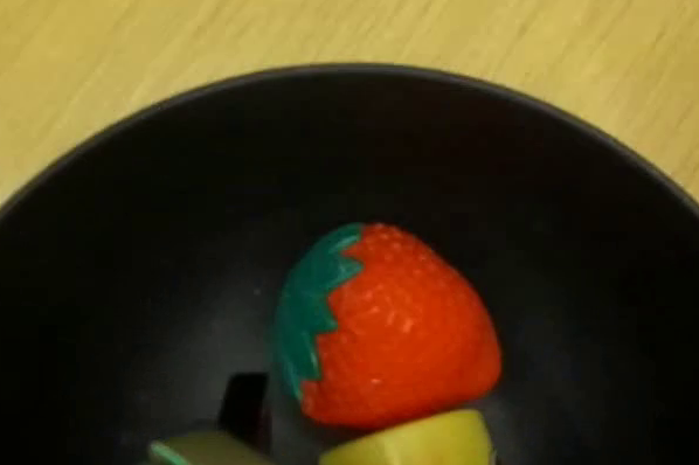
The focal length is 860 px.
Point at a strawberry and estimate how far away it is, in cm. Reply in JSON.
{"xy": [387, 344], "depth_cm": 17.5}
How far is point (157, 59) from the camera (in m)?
0.218
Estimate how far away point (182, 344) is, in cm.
20.1
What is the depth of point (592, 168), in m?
0.163
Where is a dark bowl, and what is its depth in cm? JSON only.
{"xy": [90, 323], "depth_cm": 17.9}
